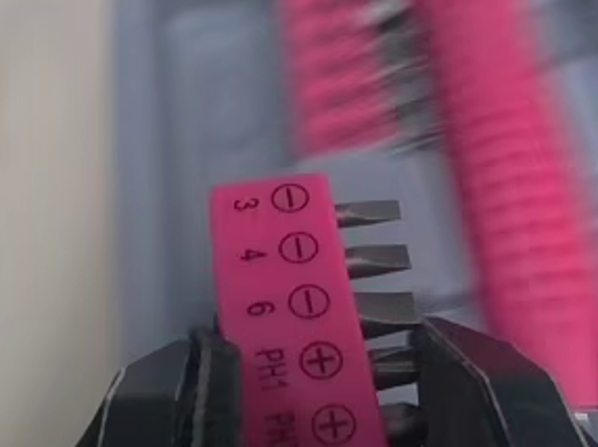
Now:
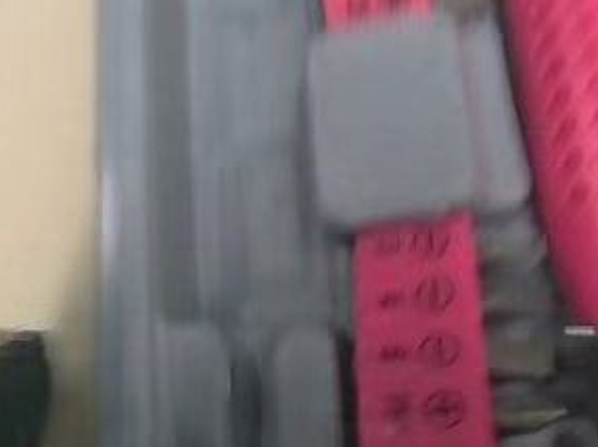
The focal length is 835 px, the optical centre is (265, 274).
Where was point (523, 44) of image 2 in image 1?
[462, 171]
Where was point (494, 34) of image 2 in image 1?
[438, 162]
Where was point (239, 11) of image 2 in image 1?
[227, 140]
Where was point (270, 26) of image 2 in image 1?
[254, 152]
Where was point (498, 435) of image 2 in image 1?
moved
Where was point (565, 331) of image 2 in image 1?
moved
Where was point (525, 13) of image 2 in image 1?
[463, 147]
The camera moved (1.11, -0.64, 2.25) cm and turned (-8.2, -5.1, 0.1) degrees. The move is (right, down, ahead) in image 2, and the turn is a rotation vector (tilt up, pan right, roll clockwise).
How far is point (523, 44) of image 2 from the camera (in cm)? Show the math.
Same point in image 1: (462, 171)
Lens distortion: small
Corrected for the turn = (462, 171) rotated by (8.2, 5.1, -0.1) degrees = (549, 42)
Parallax in x = 549 − 523 = 26 px
Pixels from centre = 549 − 265 = 284 px
Depth = (focal length × move right − pixels from centre × move ahead) / parallax = (835 × 1.11 − 284 × 2.25) / 26 = (926.85 − 639) / 26 = 287.85 / 26 = 11.1 cm
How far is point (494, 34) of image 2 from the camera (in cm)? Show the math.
Same point in image 1: (438, 162)
Lens distortion: small
Corrected for the turn = (438, 162) rotated by (8.2, 5.1, -0.1) degrees = (524, 32)
Parallax in x = 524 − 494 = 30 px
Pixels from centre = 524 − 265 = 259 px
Depth = (focal length × move right − pixels from centre × move ahead) / parallax = (835 × 1.11 − 259 × 2.25) / 30 = (926.85 − 582.75) / 30 = 344.1 / 30 = 11.5 cm
